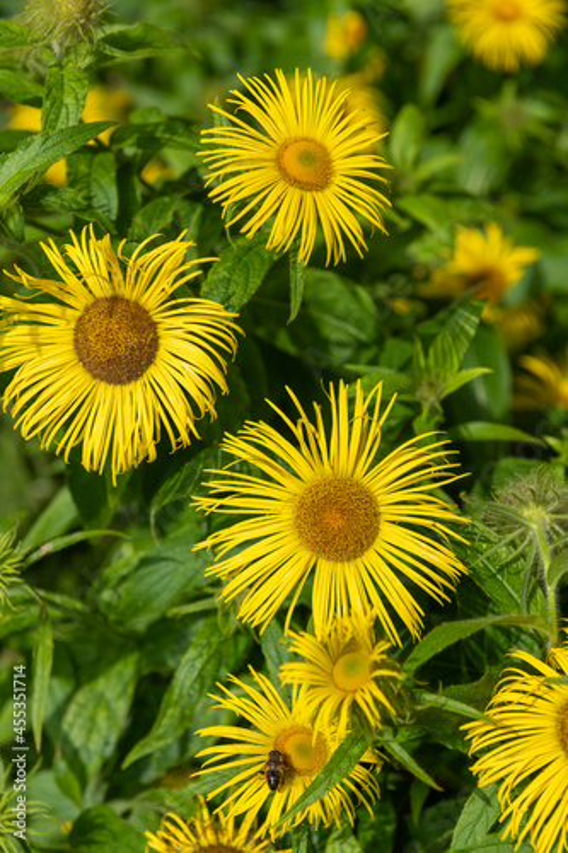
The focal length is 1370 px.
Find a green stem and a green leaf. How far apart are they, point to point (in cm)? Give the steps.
Green stem: pixel (546, 584), depth: about 37.2 cm
Green leaf: pixel (183, 691), depth: about 41.9 cm
Offset across the image: about 10.9 cm
Depth offset = 41.9 - 37.2 = 4.7 cm
Straight-line distance = sqrt(offset across the image^2 + depth offset^2) = sqrt(10.9^2 + 4.7^2) = 11.9 cm
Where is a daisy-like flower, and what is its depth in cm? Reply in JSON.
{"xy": [333, 516], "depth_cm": 37.6}
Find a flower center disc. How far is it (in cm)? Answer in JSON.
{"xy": [116, 340], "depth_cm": 38.5}
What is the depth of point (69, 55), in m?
0.409
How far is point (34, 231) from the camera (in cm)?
44.7
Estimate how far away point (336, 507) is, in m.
0.378
